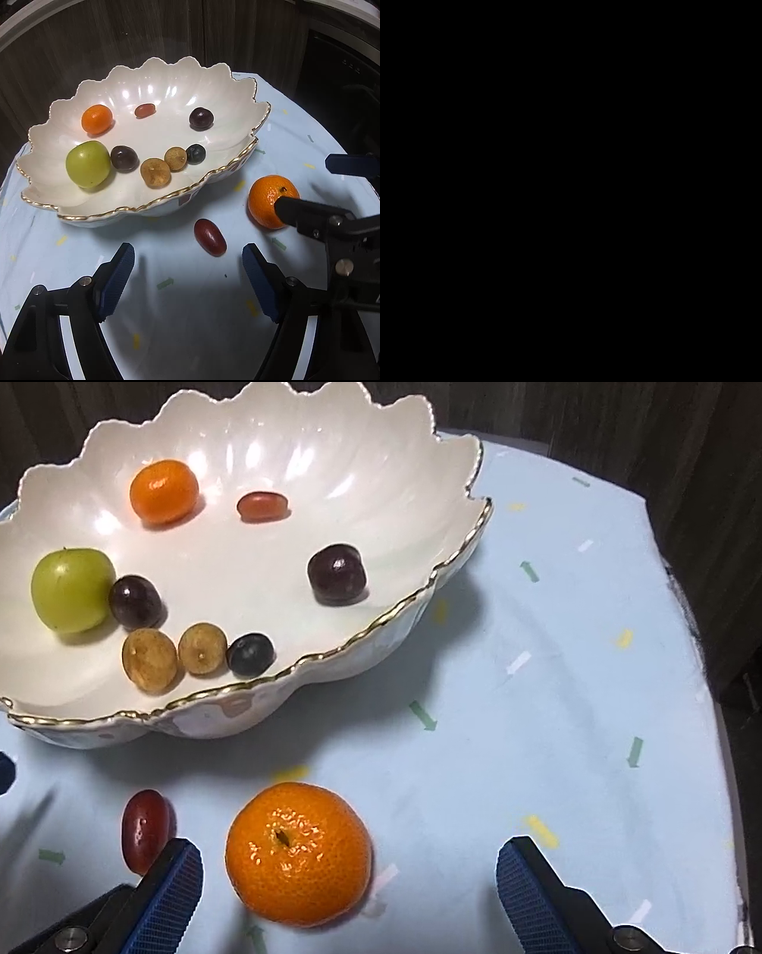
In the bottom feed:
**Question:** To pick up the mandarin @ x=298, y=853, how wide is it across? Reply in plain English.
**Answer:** I'd put it at 4.6 centimetres.

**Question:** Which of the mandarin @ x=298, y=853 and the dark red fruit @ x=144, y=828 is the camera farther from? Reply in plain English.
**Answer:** The dark red fruit, I'd say.

